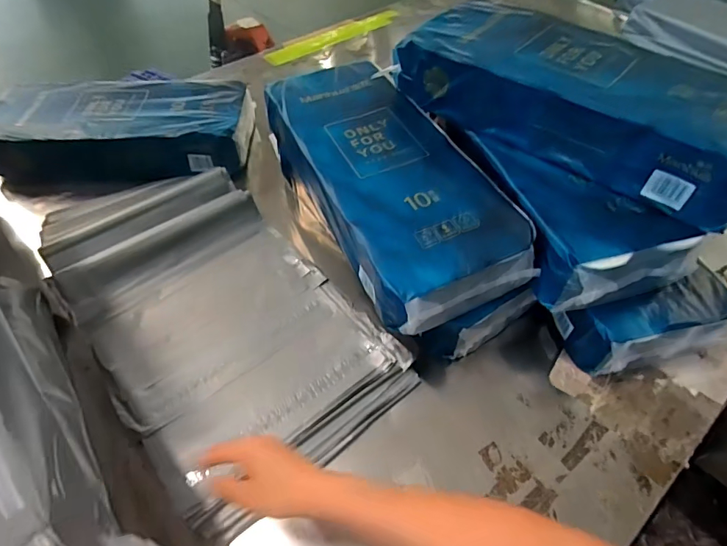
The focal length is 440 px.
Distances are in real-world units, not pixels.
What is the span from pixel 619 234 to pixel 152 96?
36.74 inches

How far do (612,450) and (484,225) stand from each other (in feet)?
1.182

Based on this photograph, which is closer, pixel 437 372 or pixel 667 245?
pixel 667 245

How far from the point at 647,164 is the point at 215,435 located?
0.684m

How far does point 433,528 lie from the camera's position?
36.5cm

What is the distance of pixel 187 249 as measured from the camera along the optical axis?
0.812 m

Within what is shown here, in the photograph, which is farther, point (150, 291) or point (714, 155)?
point (150, 291)

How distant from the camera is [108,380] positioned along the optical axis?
2.207 feet

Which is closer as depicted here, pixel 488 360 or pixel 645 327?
pixel 645 327

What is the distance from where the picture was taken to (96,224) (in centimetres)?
80.9

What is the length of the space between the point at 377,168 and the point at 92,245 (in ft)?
1.719

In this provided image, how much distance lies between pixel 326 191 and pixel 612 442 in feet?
1.777

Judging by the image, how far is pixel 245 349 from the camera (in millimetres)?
705

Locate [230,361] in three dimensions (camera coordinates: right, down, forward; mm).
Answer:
(-210, 139, 692)

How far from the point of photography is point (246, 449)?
0.430m

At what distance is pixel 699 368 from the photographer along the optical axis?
0.684m

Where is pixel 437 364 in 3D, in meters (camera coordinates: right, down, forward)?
(0.118, 0.147, 0.711)

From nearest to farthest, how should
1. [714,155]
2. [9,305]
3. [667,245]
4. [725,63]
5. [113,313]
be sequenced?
[714,155], [667,245], [9,305], [113,313], [725,63]

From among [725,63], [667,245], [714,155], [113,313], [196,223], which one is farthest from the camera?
[725,63]

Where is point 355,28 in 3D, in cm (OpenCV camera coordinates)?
(-2.6, -75.6, 136.5)

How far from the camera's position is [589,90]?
61.0cm

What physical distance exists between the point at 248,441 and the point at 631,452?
0.524 metres

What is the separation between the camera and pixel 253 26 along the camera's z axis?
1.993 metres
